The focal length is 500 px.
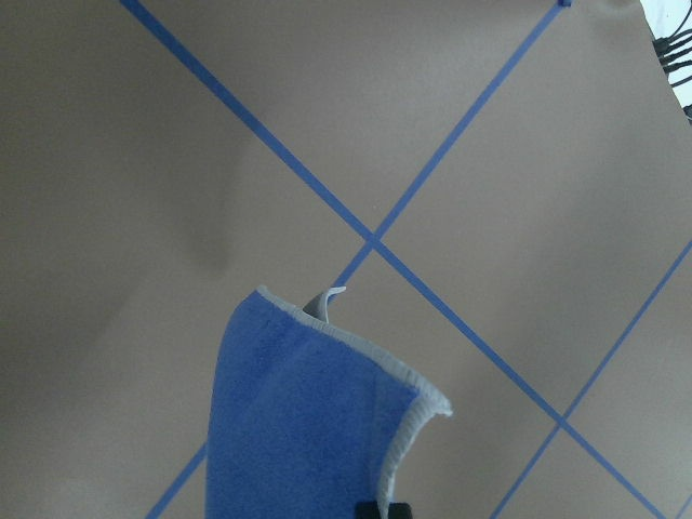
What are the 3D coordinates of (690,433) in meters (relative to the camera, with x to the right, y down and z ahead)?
(0.563, 0.280, 0.819)

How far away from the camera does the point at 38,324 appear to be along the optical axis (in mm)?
390

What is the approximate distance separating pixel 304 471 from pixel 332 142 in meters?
0.322

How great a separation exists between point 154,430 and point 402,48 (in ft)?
1.357

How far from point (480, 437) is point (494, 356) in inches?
4.18

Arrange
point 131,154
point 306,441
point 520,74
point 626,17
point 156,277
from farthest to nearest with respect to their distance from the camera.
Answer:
point 626,17 > point 520,74 > point 156,277 > point 131,154 > point 306,441

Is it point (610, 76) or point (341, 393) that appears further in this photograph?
point (610, 76)

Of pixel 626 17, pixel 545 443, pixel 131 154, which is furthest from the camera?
pixel 545 443

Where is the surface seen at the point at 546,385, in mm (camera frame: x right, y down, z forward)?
(258, 159, 649)

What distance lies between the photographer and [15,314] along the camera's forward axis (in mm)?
382

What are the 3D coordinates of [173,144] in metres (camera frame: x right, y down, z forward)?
(-0.138, -0.095, 0.402)

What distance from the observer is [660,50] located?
2.015ft

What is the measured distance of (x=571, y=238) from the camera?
60.9cm

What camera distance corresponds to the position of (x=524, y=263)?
58.7 cm

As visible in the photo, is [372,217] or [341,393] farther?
[372,217]

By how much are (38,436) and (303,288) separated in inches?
9.84

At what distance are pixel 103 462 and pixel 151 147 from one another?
0.892 ft

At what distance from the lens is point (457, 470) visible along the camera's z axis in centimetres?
61.5

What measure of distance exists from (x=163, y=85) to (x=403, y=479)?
1.578 ft

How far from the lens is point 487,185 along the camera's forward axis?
0.540 meters

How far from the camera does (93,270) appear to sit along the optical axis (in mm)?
398

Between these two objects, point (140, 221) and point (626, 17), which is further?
point (626, 17)

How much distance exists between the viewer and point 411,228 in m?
0.513
